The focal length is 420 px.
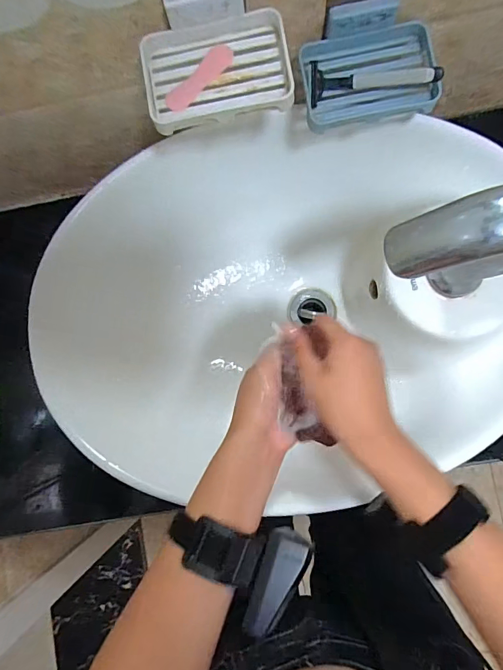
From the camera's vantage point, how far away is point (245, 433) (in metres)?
0.334

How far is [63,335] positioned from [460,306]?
16.68 inches

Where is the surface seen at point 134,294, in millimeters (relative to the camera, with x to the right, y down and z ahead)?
(-138, -48, 492)

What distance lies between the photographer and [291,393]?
34.4cm

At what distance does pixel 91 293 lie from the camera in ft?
1.539

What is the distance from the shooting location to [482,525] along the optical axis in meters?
0.272

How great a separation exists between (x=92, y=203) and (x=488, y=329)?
0.437m

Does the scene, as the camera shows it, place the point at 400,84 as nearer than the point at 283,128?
Yes

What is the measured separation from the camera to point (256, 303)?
567 millimetres

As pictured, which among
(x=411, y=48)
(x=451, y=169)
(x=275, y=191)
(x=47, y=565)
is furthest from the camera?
(x=47, y=565)

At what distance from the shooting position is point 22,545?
0.723 m

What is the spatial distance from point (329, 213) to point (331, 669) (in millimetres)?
464

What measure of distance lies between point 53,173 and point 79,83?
177 millimetres

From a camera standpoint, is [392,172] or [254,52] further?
[392,172]

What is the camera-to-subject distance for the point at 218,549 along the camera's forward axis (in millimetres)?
292

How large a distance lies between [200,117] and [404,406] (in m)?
0.358

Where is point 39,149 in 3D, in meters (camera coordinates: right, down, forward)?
(-0.263, -0.229, 0.515)

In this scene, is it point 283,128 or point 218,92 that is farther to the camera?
point 283,128

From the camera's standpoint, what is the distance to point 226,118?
0.365 meters

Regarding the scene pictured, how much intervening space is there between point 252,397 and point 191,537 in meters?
0.113

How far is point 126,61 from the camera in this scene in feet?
1.310

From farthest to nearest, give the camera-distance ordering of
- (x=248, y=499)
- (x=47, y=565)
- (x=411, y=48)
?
1. (x=47, y=565)
2. (x=411, y=48)
3. (x=248, y=499)

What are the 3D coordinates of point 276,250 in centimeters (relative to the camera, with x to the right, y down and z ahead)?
(3.3, -11.2, 55.1)
